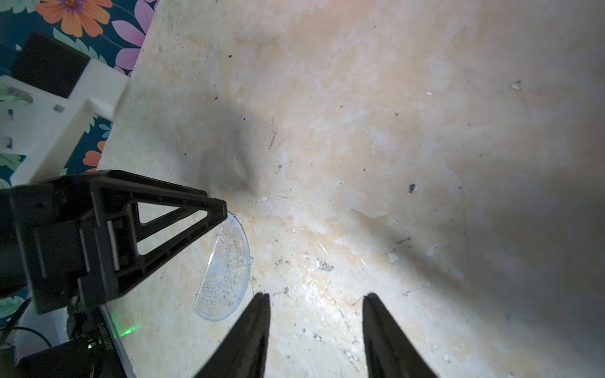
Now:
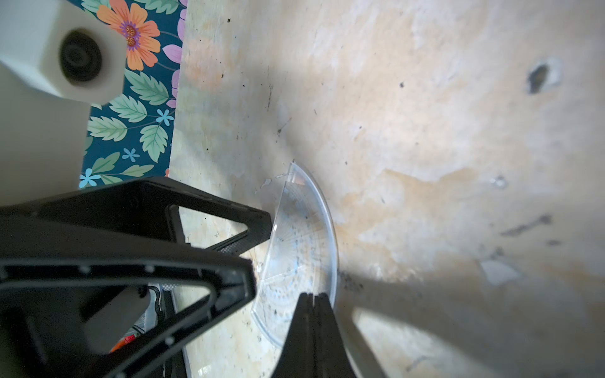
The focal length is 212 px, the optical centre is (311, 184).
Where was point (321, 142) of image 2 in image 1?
[314, 184]
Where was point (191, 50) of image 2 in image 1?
[164, 48]
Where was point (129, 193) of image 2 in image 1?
moved
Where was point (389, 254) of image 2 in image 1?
[349, 250]
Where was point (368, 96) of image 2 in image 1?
[346, 169]
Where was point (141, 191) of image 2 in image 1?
moved
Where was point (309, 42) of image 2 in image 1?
[311, 119]
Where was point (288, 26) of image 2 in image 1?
[295, 100]
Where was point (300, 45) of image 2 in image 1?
[304, 118]
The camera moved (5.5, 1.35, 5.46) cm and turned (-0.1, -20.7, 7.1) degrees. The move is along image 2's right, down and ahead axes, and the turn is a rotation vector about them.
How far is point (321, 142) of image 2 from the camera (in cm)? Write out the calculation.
In image 1: (314, 184)
Lens distortion: small
With the camera's turn undone = (314, 184) rotated by (0.1, 20.7, -7.1) degrees = (394, 178)
Shift in x = 394 − 321 = 73 px
Pixels from centre = 394 − 311 = 83 px
Depth = (focal length × move right − pixels from centre × move ahead) / shift = (212 × 5.5 − 83 × 5.46) / 73 = (1166 − 453.18) / 73 = 712.82 / 73 = 9.8 cm
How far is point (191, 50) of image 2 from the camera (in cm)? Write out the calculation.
In image 1: (164, 48)
Lens distortion: small, but non-square pixels can throw off triangulation
Depth ≈ 27.7 cm
